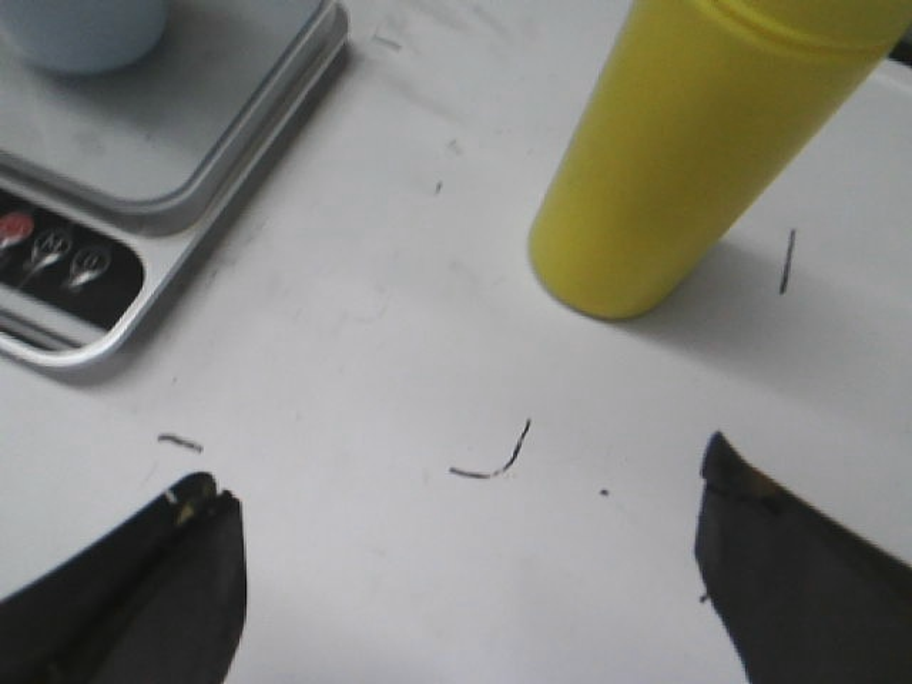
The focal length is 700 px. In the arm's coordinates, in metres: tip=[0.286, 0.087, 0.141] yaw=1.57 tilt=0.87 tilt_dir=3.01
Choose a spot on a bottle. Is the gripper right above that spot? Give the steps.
Bottle: pixel (714, 89)
Spot straight below the gripper: (411, 612)
Gap right in the picture ≈ 0.060 m
Gap up in the picture ≈ 0.100 m
Picture right, in the arm's axes = (cos(yaw), sin(yaw)) = (cos(1.57), sin(1.57)) = (0.001, 1.000)
Picture up, in the arm's axes = (-sin(yaw), cos(yaw)) = (-1.000, 0.001)
Move = gap right · picture right + gap up · picture up = 0.060 · (0.001, 1.000) + 0.100 · (-1.000, 0.001) = (-0.100, 0.060) m
Target = tip + move = (0.286, 0.087) + (-0.100, 0.060) = (0.186, 0.147) m
Distance to move = √((-0.100)² + 0.060²) = 0.117 m
Lined up (within 0.02 m)? 0.117 ≥ 0.02, so no
